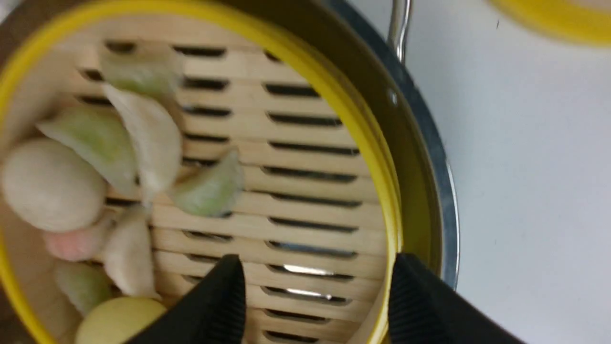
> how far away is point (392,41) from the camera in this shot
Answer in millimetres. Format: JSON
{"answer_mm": 245}
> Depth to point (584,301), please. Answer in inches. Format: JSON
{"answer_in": 10.3}
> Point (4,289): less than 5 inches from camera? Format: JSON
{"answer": false}
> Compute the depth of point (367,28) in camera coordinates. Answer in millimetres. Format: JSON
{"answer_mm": 176}
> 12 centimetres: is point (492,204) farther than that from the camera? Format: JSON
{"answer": true}
